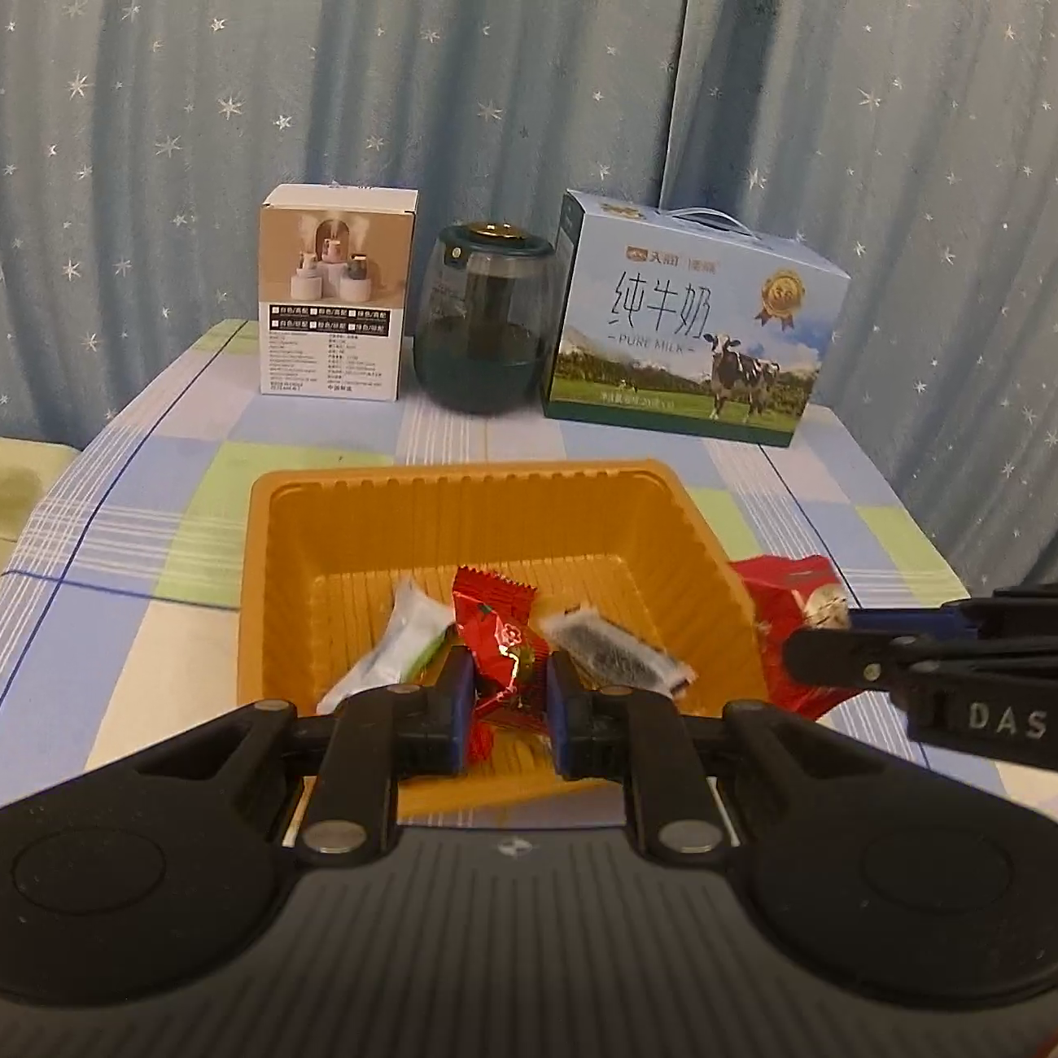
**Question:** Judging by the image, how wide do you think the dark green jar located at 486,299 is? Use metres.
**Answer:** Approx. 0.116 m

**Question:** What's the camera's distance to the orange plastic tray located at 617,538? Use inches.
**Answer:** Approx. 16.6 in

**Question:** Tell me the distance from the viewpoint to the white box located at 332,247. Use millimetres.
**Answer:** Approx. 461 mm

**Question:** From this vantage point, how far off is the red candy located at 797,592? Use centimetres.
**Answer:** Approx. 19.1 cm

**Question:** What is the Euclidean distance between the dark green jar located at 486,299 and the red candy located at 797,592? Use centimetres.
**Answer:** Approx. 38.8 cm

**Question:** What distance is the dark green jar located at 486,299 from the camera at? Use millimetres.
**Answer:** Approx. 495 mm

